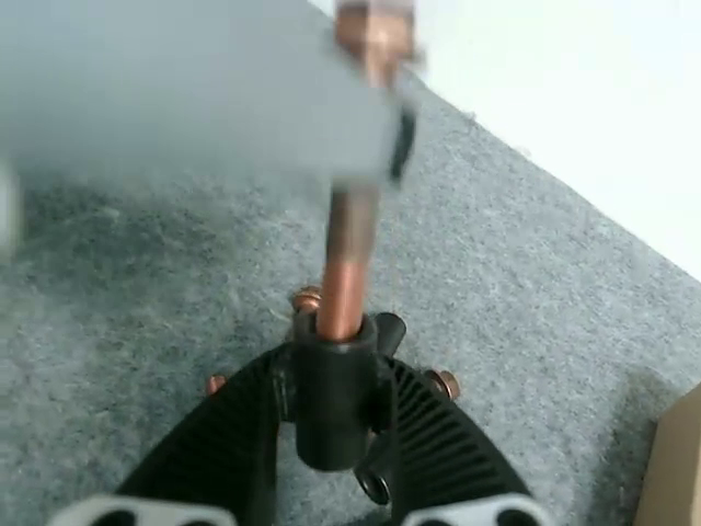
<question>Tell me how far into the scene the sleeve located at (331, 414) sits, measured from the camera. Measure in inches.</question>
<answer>4.3 inches</answer>
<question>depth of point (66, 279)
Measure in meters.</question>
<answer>0.222 meters</answer>
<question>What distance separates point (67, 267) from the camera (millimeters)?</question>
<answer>226 millimeters</answer>
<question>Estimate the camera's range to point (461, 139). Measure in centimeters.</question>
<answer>44.7 centimeters</answer>
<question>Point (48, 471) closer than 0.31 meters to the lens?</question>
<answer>yes</answer>
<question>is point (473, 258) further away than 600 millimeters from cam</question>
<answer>no</answer>
